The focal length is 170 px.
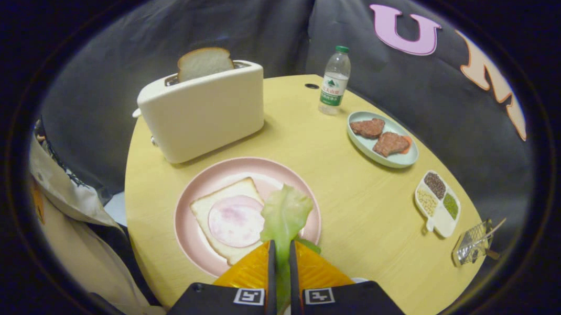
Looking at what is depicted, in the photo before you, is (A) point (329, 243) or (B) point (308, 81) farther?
(B) point (308, 81)

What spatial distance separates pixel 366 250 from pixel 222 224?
0.707 feet

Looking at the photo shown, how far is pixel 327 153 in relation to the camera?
340 millimetres

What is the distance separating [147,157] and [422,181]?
614 mm

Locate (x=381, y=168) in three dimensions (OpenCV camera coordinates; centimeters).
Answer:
(21.5, 2.1, 31.9)

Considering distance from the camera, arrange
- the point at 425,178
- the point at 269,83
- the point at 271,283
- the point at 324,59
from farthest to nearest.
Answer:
the point at 324,59
the point at 269,83
the point at 425,178
the point at 271,283

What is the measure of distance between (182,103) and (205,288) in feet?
0.836

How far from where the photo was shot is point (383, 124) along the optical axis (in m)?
0.403

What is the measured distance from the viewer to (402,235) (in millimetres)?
213

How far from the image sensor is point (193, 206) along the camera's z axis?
0.679 ft

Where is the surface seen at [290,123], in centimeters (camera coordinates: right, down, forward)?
(2.4, -9.5, 40.3)

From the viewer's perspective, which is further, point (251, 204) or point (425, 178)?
point (425, 178)

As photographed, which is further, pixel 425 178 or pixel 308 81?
pixel 308 81

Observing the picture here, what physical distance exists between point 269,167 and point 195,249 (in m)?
0.178

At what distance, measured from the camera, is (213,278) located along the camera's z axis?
0.160 m

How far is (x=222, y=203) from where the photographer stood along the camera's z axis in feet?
0.701

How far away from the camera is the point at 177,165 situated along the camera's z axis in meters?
0.296

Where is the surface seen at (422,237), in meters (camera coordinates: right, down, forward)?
(0.268, 0.161, 0.203)

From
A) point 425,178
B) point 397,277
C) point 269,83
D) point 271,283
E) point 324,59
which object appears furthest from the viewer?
point 324,59

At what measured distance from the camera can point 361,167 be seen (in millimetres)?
318

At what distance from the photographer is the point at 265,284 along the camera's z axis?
68 millimetres

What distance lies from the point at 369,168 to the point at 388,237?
0.540ft

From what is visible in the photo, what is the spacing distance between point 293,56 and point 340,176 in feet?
2.623
